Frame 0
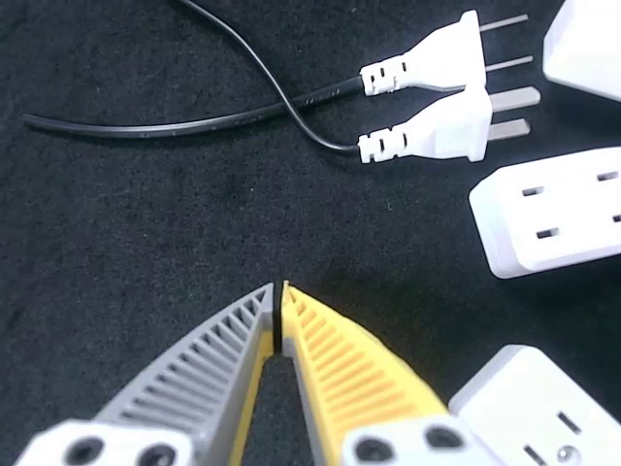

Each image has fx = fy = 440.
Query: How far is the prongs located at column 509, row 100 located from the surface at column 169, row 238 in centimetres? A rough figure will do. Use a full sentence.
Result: The actual distance between the prongs located at column 509, row 100 and the surface at column 169, row 238 is close to 12 cm.
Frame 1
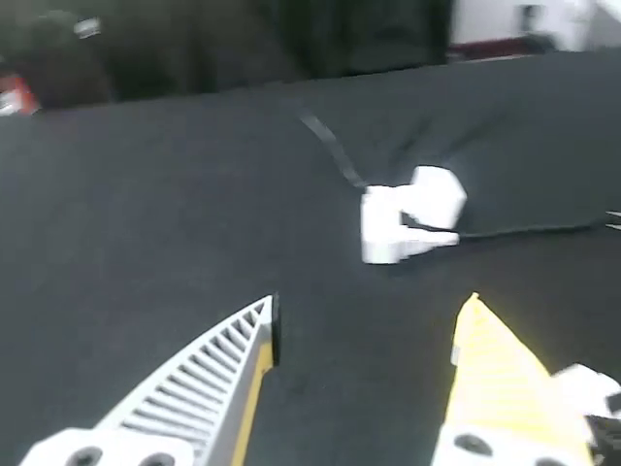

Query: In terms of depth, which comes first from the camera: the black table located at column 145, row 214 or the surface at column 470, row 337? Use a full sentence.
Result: Comparing the black table located at column 145, row 214 and the surface at column 470, row 337, the smaller distance from the camera belongs to the surface at column 470, row 337.
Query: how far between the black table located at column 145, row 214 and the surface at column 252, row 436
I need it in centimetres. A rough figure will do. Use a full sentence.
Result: Between the black table located at column 145, row 214 and the surface at column 252, row 436, the distance is 20 cm.
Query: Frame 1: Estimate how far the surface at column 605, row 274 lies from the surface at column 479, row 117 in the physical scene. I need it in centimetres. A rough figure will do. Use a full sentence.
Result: The surface at column 605, row 274 lies at a distance from the surface at column 479, row 117 of about 16 cm.
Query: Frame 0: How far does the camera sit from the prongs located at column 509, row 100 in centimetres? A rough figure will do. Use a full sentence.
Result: Relative to the camera, the prongs located at column 509, row 100 sit at a depth of 14 cm.
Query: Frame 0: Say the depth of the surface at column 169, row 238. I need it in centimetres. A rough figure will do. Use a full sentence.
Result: The surface at column 169, row 238 is at a depth of 15 cm.
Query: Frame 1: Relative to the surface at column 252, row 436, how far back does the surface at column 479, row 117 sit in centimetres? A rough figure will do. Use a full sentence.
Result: The range offset of the surface at column 479, row 117 beyond the surface at column 252, row 436 is 13 cm.
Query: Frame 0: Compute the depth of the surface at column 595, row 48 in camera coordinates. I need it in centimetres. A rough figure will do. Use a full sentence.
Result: Seen from the camera, the surface at column 595, row 48 lies at a depth of 13 cm.
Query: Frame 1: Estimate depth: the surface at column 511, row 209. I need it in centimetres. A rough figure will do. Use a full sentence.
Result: The depth of the surface at column 511, row 209 is 31 cm.
